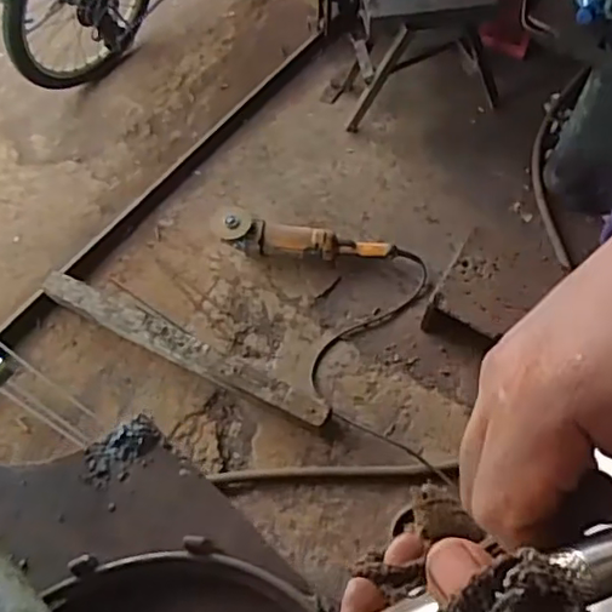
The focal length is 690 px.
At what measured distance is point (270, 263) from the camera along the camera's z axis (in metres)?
1.413

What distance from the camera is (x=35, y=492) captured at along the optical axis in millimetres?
409

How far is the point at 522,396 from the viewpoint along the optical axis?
0.210 metres

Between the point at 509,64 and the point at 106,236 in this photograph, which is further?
the point at 509,64

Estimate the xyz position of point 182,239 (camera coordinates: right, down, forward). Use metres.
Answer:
(-0.264, -0.143, 1.471)

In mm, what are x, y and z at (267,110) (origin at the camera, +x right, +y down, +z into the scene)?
(-92, -464, 1610)

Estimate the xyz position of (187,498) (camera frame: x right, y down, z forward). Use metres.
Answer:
(-0.066, 0.106, 0.397)

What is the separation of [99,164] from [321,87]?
1.837 ft

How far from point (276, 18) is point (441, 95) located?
21.28 inches

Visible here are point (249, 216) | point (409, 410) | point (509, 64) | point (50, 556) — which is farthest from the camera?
point (509, 64)

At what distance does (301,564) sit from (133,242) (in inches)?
28.82

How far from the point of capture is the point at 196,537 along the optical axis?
1.215 ft

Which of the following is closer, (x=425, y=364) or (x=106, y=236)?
(x=425, y=364)

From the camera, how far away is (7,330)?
4.505 feet

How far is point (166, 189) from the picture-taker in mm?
1543

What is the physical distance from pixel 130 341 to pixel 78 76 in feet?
2.700

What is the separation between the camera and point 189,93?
1.684m

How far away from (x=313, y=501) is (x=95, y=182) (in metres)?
0.888

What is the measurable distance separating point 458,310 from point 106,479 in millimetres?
904

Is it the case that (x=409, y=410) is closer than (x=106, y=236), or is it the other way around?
(x=409, y=410)

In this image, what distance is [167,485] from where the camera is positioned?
402mm

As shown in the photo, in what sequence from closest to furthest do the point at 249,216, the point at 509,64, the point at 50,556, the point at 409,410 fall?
1. the point at 50,556
2. the point at 409,410
3. the point at 249,216
4. the point at 509,64

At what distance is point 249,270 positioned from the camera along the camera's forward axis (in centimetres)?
141.8
